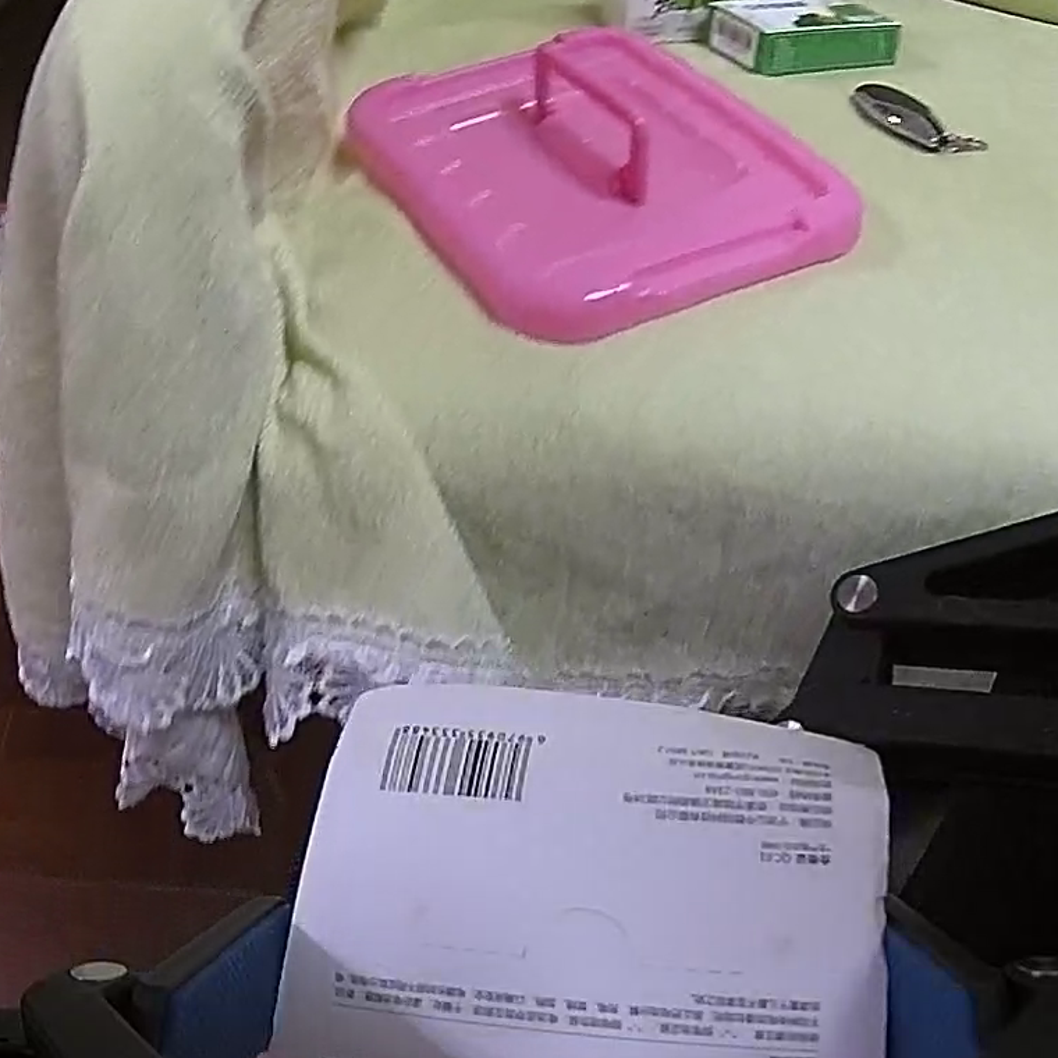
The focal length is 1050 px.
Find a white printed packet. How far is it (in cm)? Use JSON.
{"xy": [595, 925], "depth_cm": 12.7}
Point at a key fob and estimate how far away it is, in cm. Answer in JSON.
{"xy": [905, 113], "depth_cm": 48.2}
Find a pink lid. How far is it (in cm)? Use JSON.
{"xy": [600, 185], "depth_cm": 43.2}
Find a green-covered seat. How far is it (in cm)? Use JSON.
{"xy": [991, 351], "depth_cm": 39.8}
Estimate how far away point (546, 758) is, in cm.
14.1
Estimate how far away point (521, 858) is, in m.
0.133
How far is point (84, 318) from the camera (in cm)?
29.4
